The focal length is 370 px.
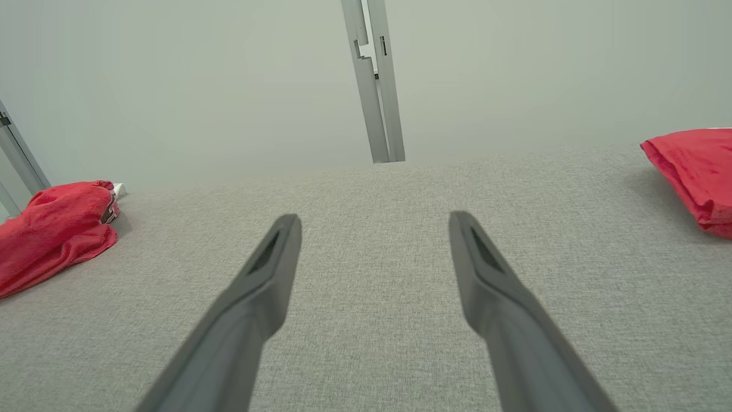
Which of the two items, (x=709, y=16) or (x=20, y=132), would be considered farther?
(x=20, y=132)

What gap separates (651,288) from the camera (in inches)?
9.75

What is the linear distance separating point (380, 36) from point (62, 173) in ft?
3.238

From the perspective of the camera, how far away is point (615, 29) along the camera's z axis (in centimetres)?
62.7

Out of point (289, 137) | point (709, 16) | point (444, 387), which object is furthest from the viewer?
point (289, 137)

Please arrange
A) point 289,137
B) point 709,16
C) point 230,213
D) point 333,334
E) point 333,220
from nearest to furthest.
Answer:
point 333,334
point 333,220
point 230,213
point 709,16
point 289,137

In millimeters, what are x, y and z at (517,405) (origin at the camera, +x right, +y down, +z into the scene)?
(26, 34, 65)

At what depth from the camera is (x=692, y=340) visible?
21.2cm

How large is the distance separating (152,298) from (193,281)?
0.037 meters

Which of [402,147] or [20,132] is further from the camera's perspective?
[20,132]

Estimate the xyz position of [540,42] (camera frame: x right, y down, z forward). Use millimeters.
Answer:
(313, -292, 660)

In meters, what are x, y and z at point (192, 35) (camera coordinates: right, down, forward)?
(-0.367, -0.365, 0.780)

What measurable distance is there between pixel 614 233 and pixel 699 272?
0.195 feet

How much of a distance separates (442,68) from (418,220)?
0.462 m

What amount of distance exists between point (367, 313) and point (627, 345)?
160 mm

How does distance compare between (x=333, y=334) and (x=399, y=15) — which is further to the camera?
(x=399, y=15)

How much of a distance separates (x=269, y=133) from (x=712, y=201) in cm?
78.0

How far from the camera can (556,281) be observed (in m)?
0.267

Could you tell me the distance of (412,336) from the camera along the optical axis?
0.817ft

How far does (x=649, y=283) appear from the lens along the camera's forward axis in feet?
0.825

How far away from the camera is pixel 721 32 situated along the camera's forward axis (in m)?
0.600

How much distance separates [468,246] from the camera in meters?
0.095

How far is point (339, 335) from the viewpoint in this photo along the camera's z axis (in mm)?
261
